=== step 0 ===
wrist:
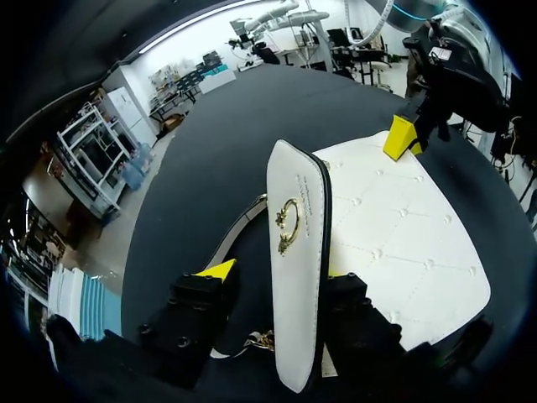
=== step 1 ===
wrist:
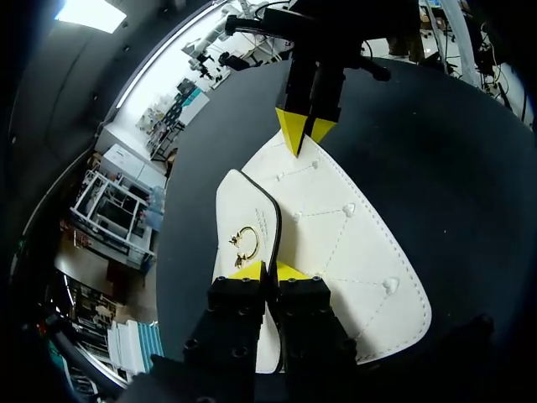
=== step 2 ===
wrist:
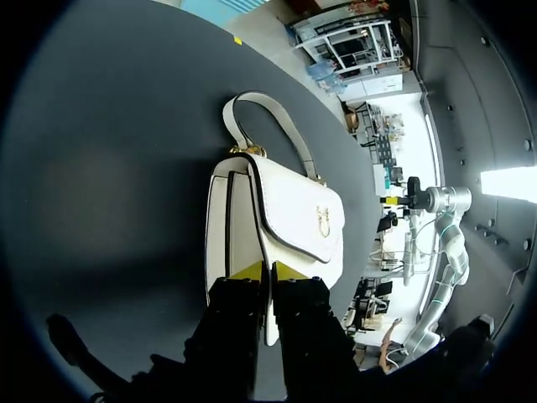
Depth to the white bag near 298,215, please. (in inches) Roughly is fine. approx. 5 in
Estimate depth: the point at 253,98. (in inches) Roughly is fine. approx. 8 in
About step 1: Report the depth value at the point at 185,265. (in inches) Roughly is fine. approx. 11 in
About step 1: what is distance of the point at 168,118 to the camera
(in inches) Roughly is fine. approx. 172 in
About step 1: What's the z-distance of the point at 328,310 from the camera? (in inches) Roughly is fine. approx. 3 in
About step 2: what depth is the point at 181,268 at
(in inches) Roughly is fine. approx. 5 in
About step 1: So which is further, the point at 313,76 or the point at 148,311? the point at 148,311
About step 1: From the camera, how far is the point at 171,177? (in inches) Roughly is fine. approx. 28 in
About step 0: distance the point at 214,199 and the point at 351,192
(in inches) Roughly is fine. approx. 8 in
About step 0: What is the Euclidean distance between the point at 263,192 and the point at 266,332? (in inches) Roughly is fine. approx. 7 in
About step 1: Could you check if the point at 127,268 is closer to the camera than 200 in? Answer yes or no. yes
